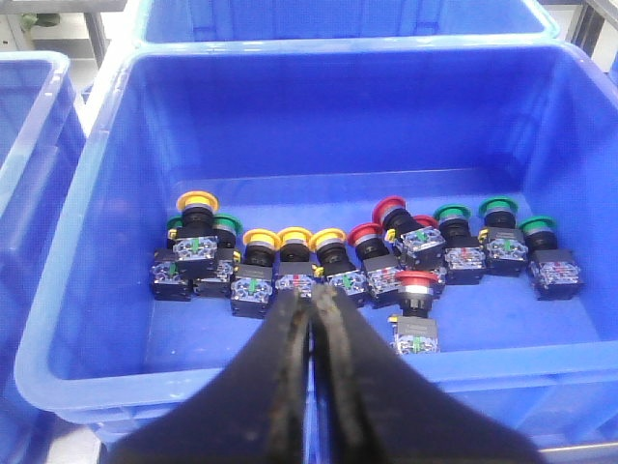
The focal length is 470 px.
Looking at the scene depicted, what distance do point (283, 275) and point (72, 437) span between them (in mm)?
200

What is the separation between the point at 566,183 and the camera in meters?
0.462

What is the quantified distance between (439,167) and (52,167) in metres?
0.404

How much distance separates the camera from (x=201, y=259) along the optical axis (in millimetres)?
403

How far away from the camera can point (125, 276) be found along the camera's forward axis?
367 millimetres

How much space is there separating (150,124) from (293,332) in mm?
405

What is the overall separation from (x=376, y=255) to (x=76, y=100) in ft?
1.063

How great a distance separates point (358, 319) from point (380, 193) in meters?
0.449

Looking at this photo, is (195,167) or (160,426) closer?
(160,426)

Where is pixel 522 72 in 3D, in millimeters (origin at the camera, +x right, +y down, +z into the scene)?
(212, -137, 476)

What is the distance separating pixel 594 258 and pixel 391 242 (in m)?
0.178

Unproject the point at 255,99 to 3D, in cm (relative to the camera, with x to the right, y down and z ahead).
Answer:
(-5.4, -11.1, 47.1)

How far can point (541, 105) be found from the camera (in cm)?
49.2

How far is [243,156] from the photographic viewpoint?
0.525m

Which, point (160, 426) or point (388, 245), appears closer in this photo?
point (160, 426)

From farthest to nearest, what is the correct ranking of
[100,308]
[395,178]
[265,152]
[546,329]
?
[395,178], [265,152], [546,329], [100,308]

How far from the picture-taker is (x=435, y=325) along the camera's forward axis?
1.273 feet

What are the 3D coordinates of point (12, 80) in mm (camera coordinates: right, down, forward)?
(-272, -119, 436)

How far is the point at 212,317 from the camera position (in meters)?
0.431

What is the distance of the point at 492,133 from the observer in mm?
533

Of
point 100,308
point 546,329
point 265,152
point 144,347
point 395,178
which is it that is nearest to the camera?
point 100,308

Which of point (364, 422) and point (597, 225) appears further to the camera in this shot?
point (597, 225)

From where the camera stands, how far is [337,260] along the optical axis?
0.445 meters
